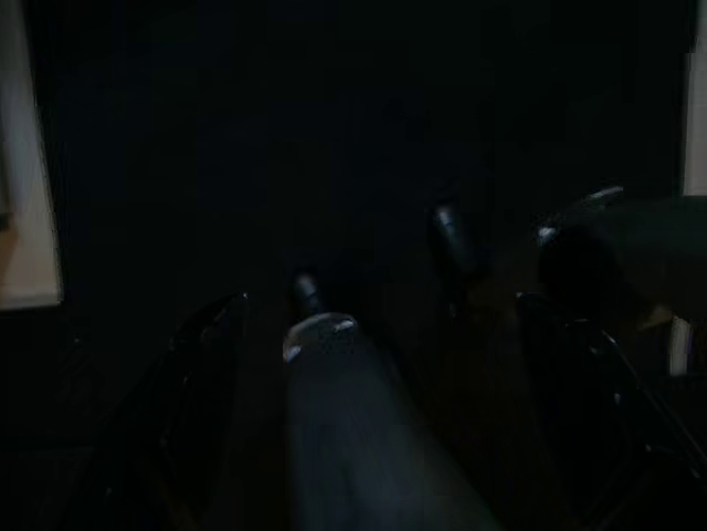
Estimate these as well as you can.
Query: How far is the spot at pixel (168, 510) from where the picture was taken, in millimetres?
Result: About 66 millimetres.
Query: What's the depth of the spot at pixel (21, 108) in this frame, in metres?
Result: About 0.535 metres.
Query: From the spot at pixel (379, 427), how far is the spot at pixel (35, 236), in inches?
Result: About 22.0 inches.
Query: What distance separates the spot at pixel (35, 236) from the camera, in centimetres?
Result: About 54.1 centimetres.
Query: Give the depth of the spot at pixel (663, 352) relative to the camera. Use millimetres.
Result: About 647 millimetres.
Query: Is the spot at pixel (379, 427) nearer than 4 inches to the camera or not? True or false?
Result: False.
